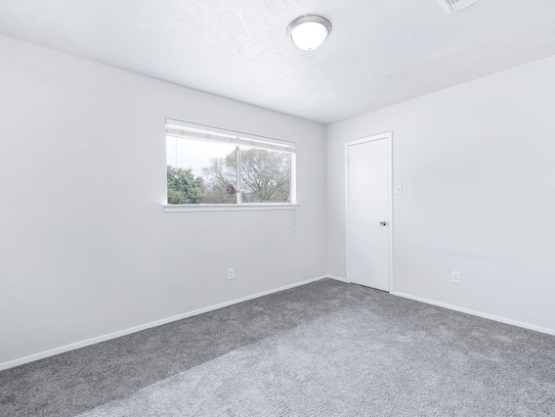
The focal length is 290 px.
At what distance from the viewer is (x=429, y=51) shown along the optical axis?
2394 millimetres

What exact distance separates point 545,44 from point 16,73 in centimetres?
418

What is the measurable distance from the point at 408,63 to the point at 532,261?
214 cm

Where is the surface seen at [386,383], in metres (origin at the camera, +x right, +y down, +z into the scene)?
(0.72, 1.15, 1.88)

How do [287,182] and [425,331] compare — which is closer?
[425,331]

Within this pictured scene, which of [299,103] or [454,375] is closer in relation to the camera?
[454,375]

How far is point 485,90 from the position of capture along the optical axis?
2.88m

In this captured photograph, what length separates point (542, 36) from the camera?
86.9 inches

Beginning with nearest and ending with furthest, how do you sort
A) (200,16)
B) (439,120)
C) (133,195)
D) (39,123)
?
(200,16) < (39,123) < (133,195) < (439,120)

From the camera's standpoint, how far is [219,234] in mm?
3335

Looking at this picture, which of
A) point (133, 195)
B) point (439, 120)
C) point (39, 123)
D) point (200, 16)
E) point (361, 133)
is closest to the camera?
point (200, 16)

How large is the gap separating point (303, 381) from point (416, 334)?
1.26 metres

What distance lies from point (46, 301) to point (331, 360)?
90.2 inches

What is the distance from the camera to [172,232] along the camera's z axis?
9.77ft

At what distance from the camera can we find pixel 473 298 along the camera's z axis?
302 cm

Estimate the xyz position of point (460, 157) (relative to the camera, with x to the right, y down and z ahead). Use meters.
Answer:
(1.98, -0.55, 3.09)

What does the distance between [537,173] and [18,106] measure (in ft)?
14.4

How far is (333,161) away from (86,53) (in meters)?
3.24

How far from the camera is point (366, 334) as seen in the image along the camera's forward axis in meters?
2.59

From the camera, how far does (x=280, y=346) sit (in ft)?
7.87

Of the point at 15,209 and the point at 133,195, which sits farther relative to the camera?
the point at 133,195

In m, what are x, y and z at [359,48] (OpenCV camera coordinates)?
(0.67, -1.31, 2.34)

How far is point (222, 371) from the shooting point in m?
2.04
